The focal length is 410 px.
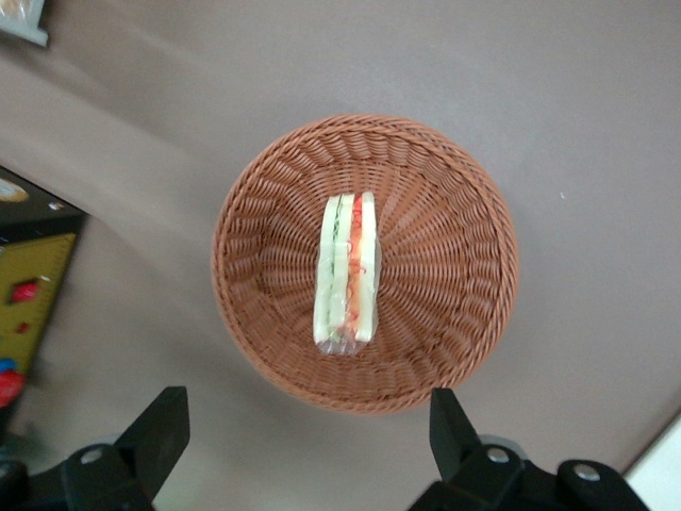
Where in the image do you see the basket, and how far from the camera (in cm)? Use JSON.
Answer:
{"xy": [458, 267], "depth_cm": 42.5}

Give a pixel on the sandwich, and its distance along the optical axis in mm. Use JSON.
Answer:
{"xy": [348, 272], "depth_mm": 354}

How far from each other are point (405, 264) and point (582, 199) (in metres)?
0.187

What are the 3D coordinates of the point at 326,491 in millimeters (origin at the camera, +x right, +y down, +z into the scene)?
(-21, 286, 511)

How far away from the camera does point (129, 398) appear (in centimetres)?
51.3

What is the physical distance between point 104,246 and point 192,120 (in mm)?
179

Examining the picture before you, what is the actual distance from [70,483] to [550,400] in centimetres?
47.9

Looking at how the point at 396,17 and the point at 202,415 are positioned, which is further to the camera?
the point at 202,415

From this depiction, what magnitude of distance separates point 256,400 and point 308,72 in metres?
0.372

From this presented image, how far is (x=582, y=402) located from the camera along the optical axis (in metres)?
0.453

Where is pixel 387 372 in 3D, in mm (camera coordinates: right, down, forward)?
(48, 119, 441)

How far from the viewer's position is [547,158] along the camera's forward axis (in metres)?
0.406

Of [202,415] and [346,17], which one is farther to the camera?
[202,415]

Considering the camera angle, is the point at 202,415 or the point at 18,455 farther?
the point at 18,455

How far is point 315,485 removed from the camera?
51.1 cm

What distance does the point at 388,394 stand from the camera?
426 mm

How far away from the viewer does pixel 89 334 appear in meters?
0.500

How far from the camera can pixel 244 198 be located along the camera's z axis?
0.397 meters

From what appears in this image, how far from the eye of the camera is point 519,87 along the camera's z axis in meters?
0.395
